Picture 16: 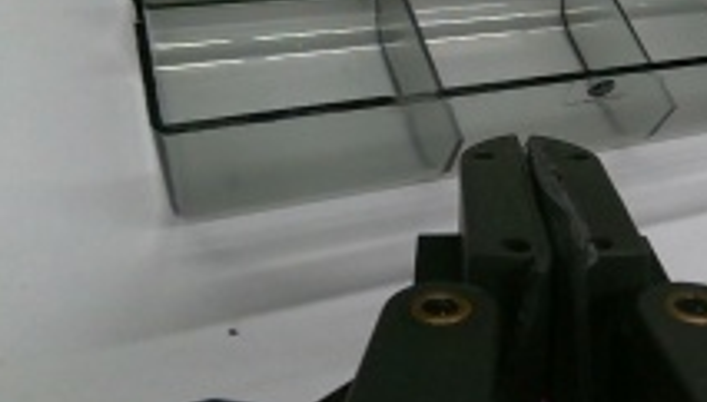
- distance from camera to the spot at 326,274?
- 16.9 cm
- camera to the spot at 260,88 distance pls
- 18.9 cm
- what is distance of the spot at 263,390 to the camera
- 15.4 cm
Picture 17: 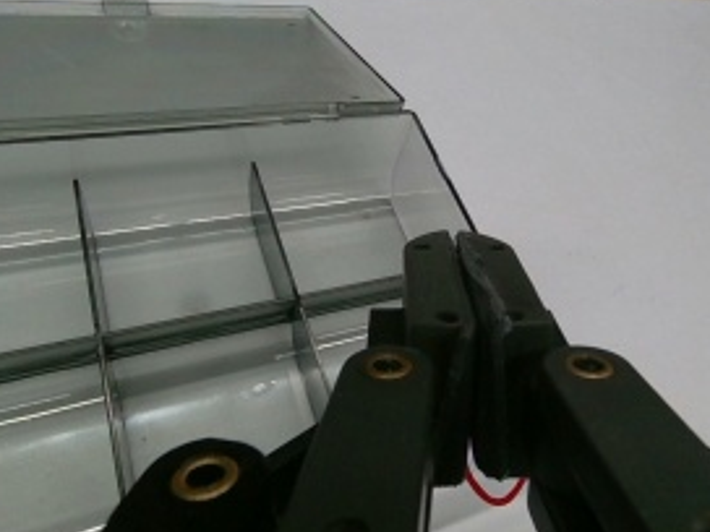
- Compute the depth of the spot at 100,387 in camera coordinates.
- 18.3 cm
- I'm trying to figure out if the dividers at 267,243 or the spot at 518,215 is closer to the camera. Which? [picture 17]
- the dividers at 267,243
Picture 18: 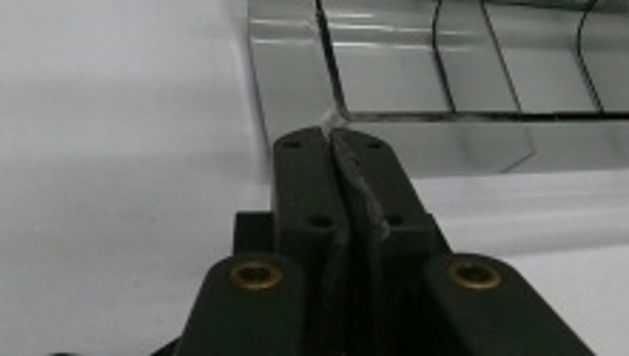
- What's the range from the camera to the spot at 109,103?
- 15.3 cm
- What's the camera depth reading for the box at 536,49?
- 21.1 cm
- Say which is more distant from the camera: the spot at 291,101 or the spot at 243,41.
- the spot at 243,41
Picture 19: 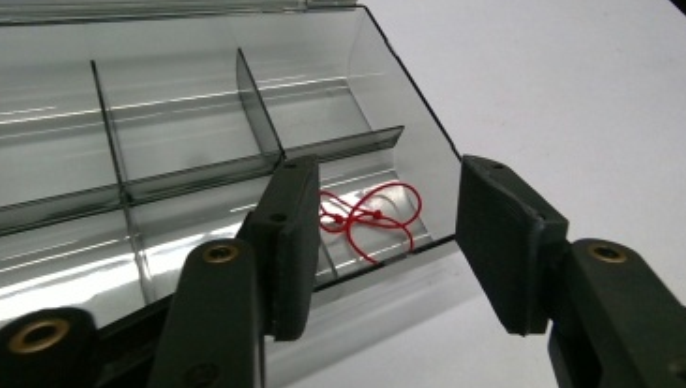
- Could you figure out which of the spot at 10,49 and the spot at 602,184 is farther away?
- the spot at 602,184
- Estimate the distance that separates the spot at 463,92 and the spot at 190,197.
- 17.0 cm
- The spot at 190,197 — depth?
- 16.9 cm
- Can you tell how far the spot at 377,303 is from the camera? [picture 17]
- 21.2 cm
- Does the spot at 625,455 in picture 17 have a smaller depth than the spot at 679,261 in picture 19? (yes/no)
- yes
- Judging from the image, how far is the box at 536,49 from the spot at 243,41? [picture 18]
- 10.2 cm
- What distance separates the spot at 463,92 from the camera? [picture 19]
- 24.7 cm
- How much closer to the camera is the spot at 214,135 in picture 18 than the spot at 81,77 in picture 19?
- 2.5 cm
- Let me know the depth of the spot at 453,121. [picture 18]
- 12.8 cm
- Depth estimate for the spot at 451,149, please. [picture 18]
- 14.7 cm
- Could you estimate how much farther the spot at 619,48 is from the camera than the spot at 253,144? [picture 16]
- 5.9 cm
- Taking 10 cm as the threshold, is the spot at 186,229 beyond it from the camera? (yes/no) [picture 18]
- yes
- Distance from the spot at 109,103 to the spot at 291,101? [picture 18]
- 4.7 cm
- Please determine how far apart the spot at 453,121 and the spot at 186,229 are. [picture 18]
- 6.7 cm
